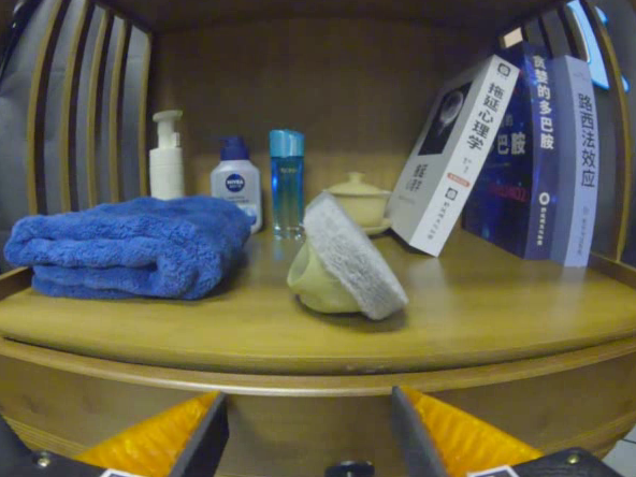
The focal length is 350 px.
<question>What distance separates the smooth wooden bench at pixel (478, 316) from the camera in centimetres?</question>
<answer>18.9 centimeters.</answer>
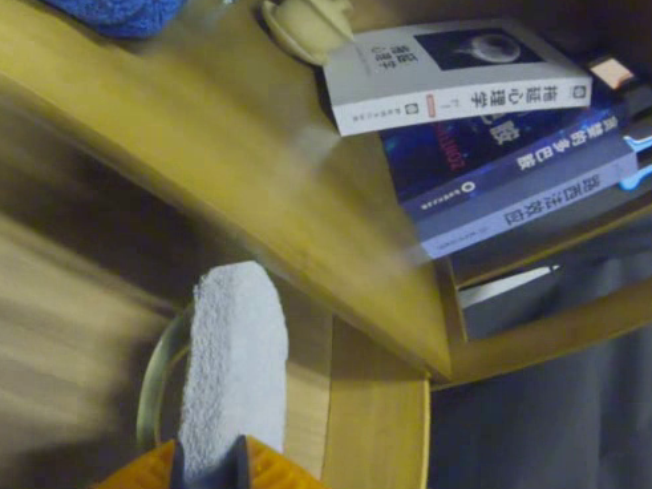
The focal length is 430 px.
<question>What distance separates the wooden countertop at pixel (152, 105) from the camera in centimetres?</question>
<answer>17.3 centimeters.</answer>
